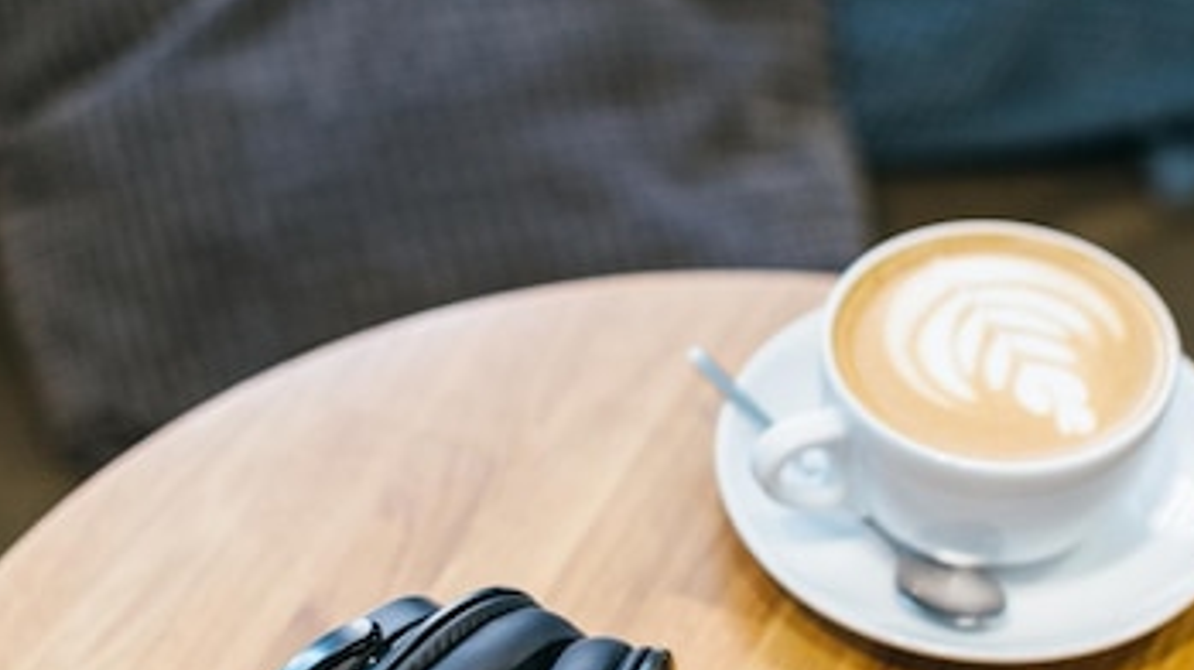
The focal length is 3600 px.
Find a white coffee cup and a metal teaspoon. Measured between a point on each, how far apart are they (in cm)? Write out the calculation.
White coffee cup: pixel (980, 391), depth ≈ 102.4 cm
Metal teaspoon: pixel (908, 569), depth ≈ 103.5 cm
Difference in the image plane ≈ 5.5 cm
Depth difference = 103.5 - 102.4 = 1.1 cm
Distance = sqrt(difference in the image plane^2 + depth difference^2) = sqrt(5.5^2 + 1.1^2) = 5.6 cm
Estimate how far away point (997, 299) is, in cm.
105.2
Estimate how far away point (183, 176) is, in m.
1.353
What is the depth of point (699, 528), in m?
1.069
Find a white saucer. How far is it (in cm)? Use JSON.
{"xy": [1038, 599], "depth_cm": 103.6}
